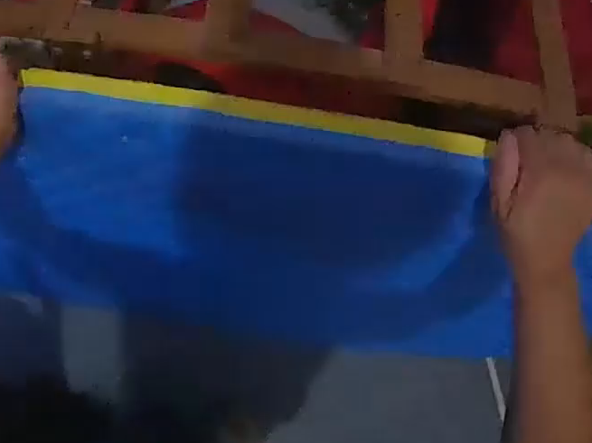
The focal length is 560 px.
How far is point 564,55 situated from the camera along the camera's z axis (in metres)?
0.51

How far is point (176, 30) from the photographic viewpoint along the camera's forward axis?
1.517ft

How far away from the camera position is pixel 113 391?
1210 mm

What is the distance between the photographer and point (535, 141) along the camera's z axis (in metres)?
0.35

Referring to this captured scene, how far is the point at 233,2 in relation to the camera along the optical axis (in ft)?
1.57

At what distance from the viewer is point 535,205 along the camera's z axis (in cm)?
35.5
